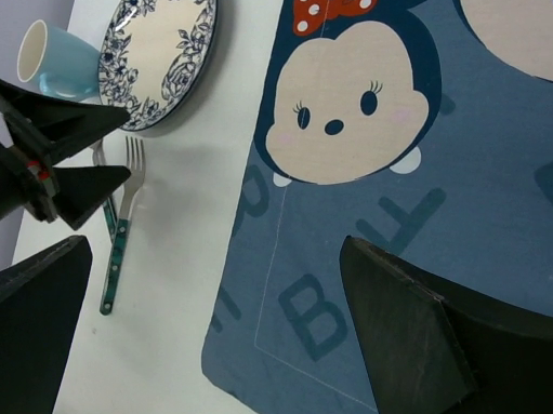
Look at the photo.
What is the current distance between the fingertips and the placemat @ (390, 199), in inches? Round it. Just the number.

7

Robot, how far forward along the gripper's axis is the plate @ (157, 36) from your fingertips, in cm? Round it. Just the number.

40

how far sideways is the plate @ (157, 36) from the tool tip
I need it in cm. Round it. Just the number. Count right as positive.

-7

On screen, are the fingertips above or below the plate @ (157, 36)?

below

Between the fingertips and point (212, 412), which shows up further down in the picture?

point (212, 412)

